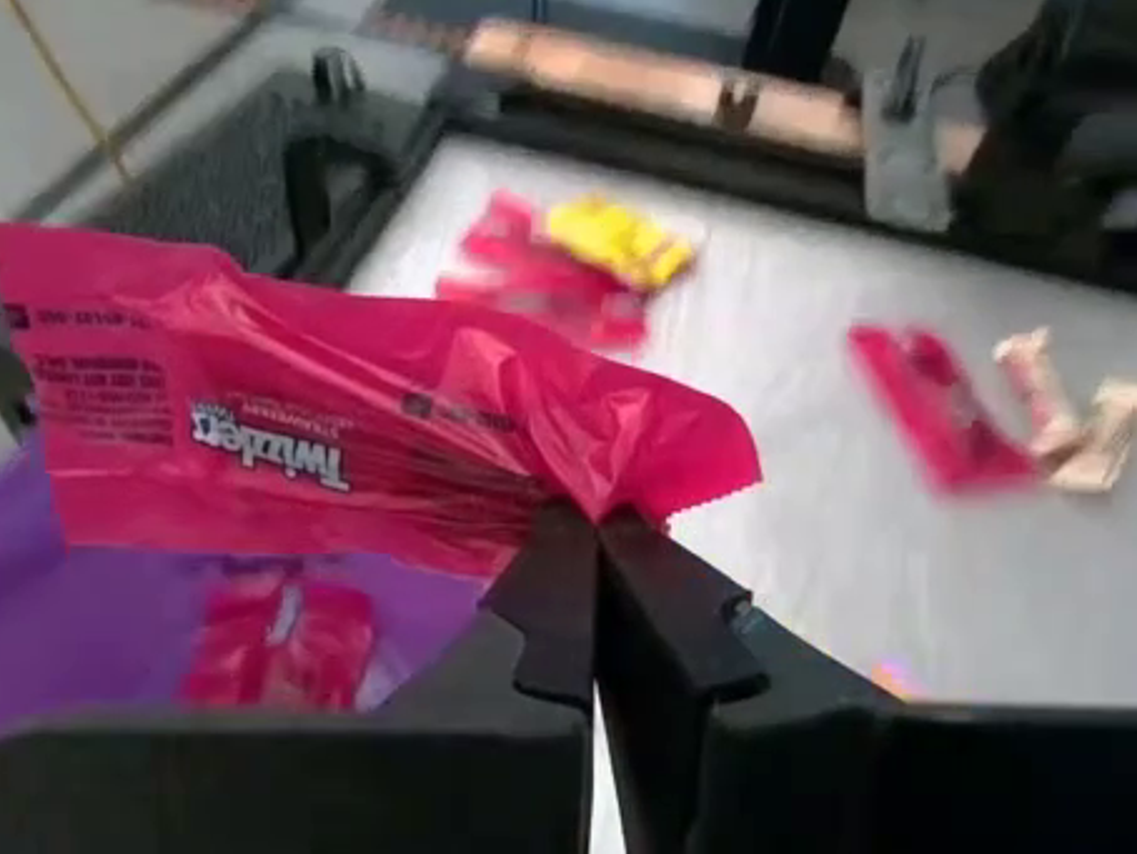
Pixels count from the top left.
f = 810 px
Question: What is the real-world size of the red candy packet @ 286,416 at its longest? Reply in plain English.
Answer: Best guess, 104 mm.

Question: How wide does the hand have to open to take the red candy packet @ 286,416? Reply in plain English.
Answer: 38 mm

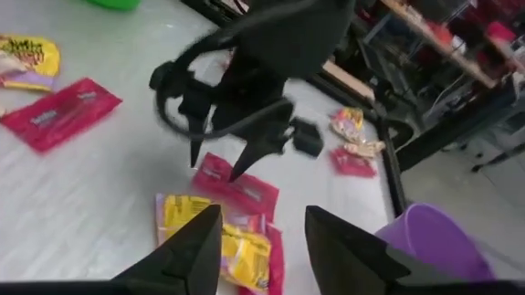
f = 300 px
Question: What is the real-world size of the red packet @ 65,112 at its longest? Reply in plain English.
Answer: Best guess, 109 mm.

